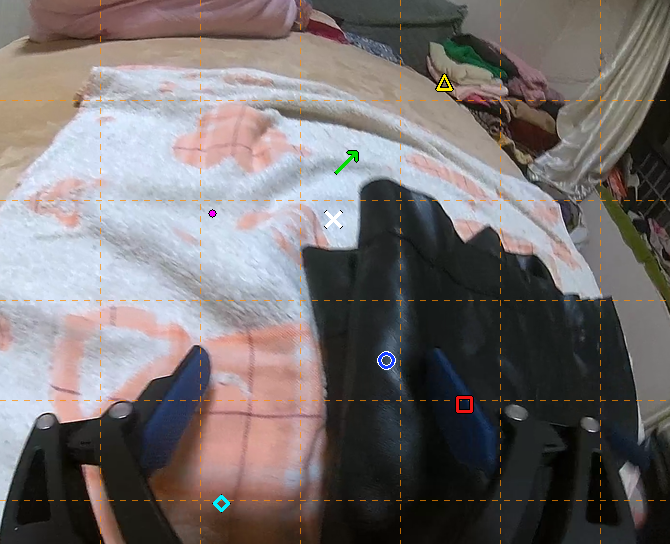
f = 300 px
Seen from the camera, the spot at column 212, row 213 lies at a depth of 18.8 cm.
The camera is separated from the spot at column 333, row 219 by 24.2 cm.
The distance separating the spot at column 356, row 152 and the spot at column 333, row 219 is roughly 13.6 cm.
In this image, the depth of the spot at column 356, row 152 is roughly 33.2 cm.
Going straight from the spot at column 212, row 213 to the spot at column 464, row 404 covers 18.2 cm.
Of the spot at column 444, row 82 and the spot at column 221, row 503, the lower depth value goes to the spot at column 221, row 503.
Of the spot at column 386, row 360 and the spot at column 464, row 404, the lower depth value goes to the spot at column 464, row 404.
